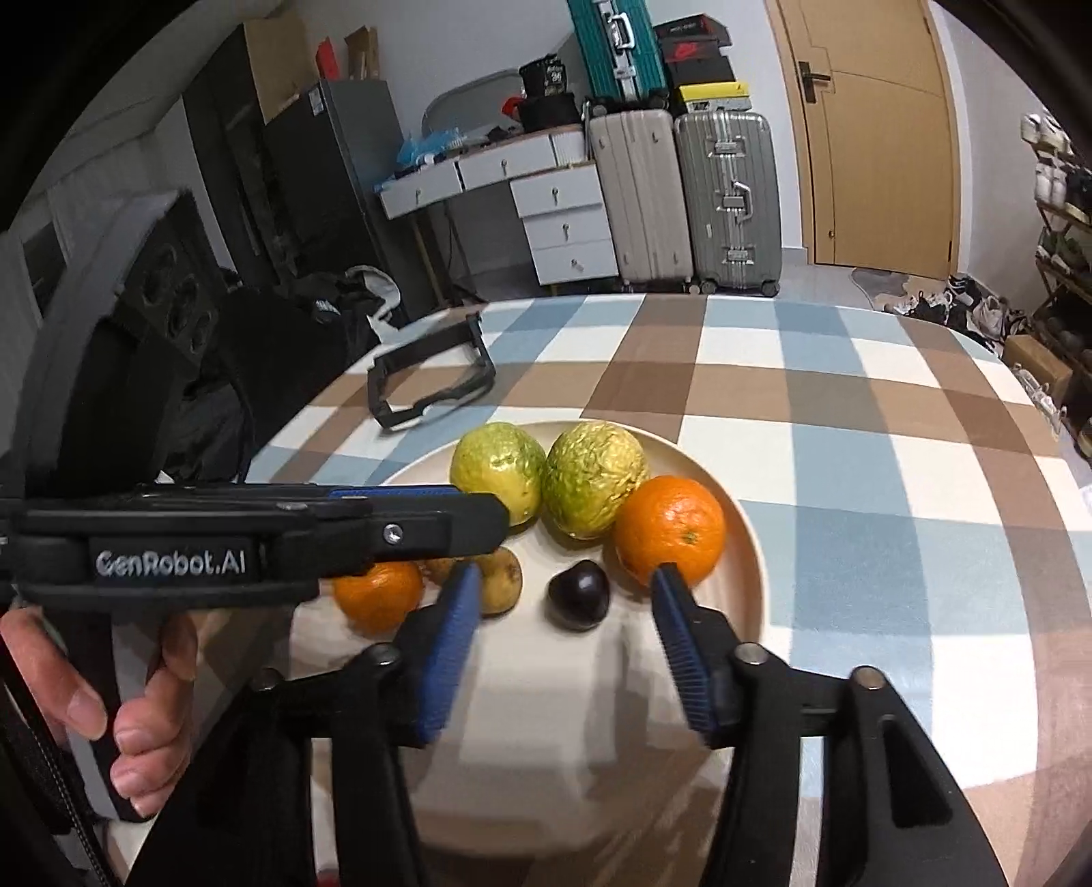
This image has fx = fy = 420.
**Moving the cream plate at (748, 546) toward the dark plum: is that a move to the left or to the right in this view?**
Left

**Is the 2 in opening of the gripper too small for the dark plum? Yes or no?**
No

